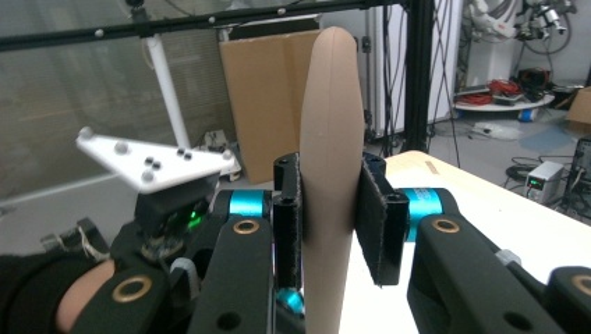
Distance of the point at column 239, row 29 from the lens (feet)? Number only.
6.3
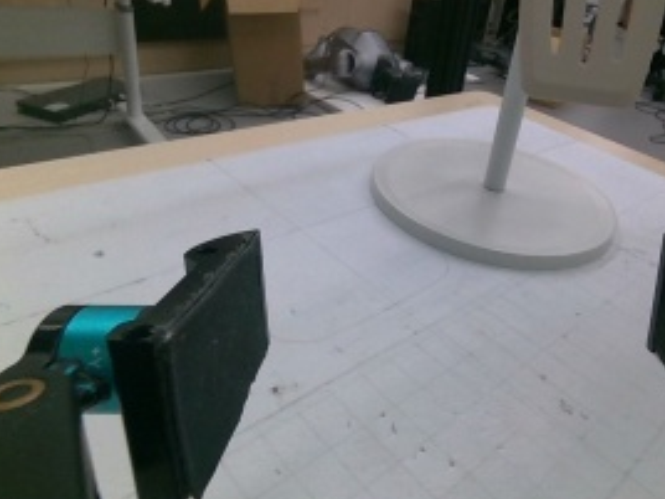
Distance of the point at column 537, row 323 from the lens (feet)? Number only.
1.0
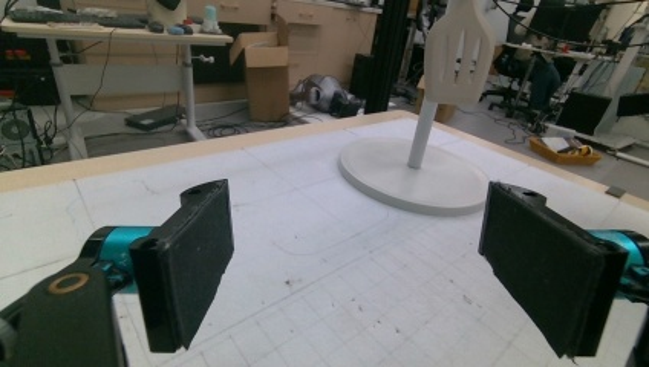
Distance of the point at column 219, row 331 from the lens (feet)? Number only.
0.7
